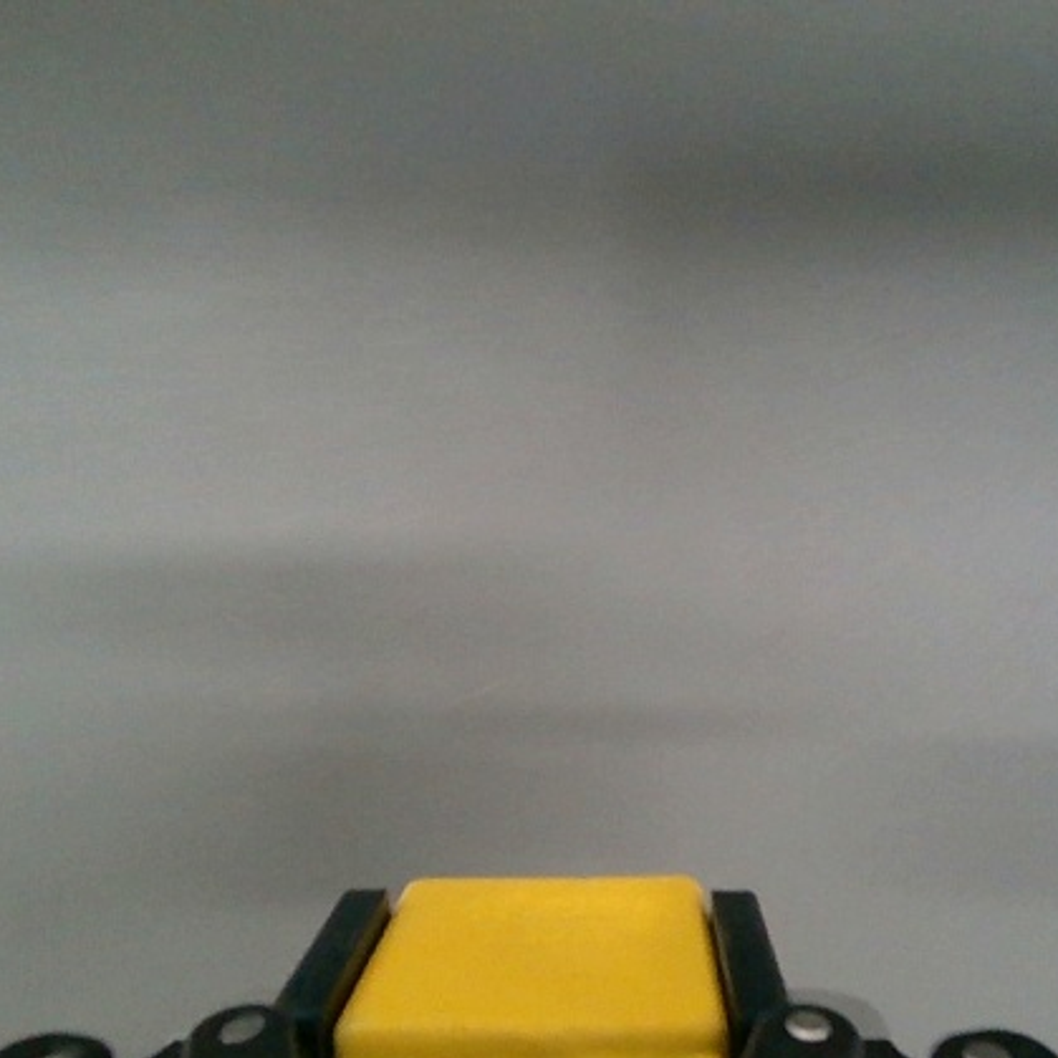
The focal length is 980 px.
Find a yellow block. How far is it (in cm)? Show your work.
Location: (531, 1034)
Opposite edges: (337, 1044), (723, 1044)
Apparent size = 723 − 337 = 386 px
Physical size ≈ 4.6 cm
Depth = focal length × physical size / apparent size = 980 × 4.6 / 386 = 11.7 cm
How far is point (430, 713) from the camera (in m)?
0.325
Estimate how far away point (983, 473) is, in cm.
30.1
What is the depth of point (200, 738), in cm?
33.1
